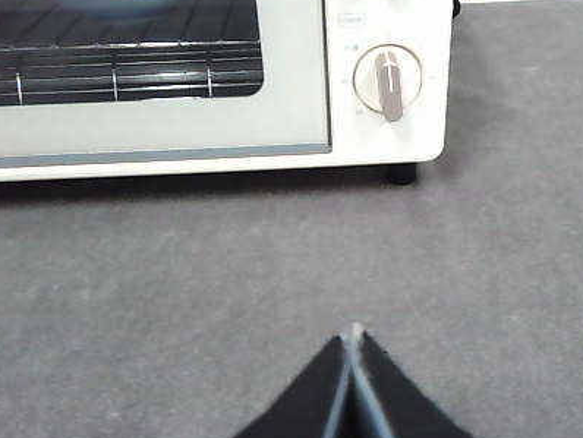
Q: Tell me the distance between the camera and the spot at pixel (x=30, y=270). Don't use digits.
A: Three hundred forty-eight millimetres.
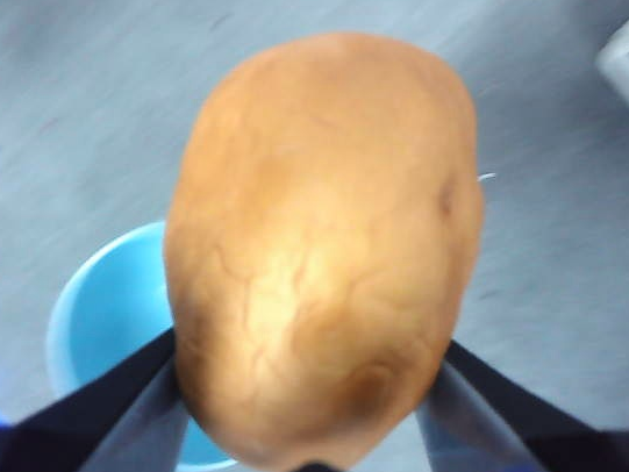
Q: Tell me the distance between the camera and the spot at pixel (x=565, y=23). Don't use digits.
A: Two hundred ninety millimetres.
